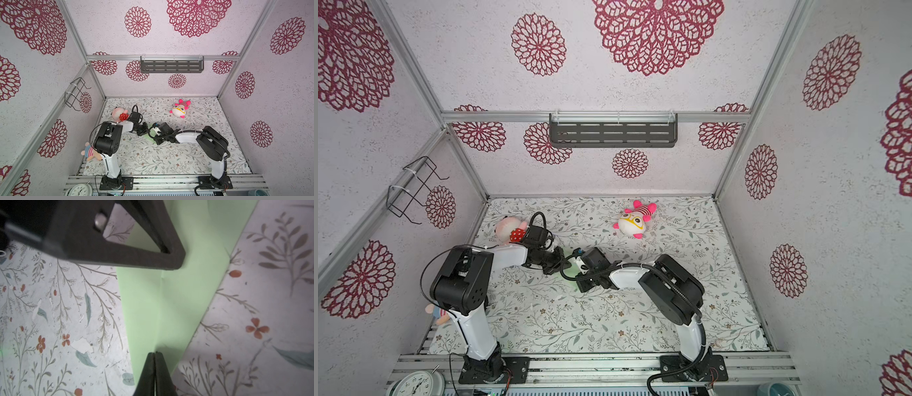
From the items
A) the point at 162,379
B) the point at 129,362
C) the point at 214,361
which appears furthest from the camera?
the point at 129,362

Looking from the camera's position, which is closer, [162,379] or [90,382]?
[162,379]

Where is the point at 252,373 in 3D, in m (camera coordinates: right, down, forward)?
(0.063, 0.047, 0.080)

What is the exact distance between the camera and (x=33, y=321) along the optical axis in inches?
6.39

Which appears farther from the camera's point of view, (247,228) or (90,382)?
(90,382)

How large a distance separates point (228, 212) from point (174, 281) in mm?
69

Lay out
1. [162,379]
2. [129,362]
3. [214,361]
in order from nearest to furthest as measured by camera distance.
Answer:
[162,379]
[214,361]
[129,362]

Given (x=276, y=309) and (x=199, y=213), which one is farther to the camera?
(x=199, y=213)

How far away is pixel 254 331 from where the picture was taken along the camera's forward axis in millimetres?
82

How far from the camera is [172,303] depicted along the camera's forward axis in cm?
10.0

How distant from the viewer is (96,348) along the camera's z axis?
12.2cm

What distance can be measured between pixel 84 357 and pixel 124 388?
55 millimetres

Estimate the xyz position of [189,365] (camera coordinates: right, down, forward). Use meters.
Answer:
(0.025, 0.048, 0.093)

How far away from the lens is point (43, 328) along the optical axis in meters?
0.154

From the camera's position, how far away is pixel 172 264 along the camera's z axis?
0.287 feet

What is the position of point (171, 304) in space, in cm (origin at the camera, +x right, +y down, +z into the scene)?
(1.2, 0.5, 10.1)

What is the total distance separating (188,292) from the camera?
97 millimetres

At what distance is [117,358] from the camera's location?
0.113 m

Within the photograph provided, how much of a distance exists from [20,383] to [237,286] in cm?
27.3

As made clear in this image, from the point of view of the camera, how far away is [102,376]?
117mm

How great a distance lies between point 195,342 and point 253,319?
0.142 feet

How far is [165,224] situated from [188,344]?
0.085 meters
